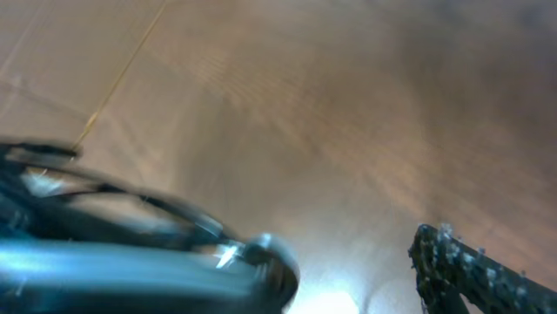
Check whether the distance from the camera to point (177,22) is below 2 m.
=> yes
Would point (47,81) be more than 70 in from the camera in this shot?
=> no
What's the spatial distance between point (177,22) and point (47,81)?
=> approx. 362 mm
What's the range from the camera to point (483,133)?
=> approx. 287 mm
